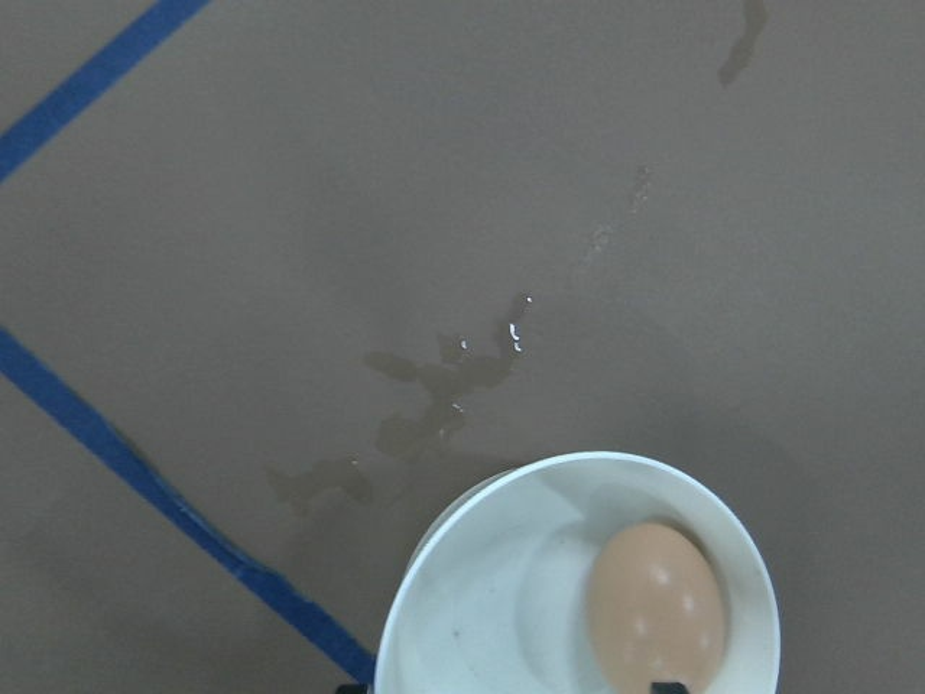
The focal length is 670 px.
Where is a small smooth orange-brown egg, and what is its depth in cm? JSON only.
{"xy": [656, 613], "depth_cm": 20.5}
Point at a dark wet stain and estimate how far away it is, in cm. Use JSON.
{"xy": [737, 68], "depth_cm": 24.8}
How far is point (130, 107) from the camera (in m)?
0.202
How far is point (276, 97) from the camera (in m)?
0.211
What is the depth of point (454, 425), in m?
0.225
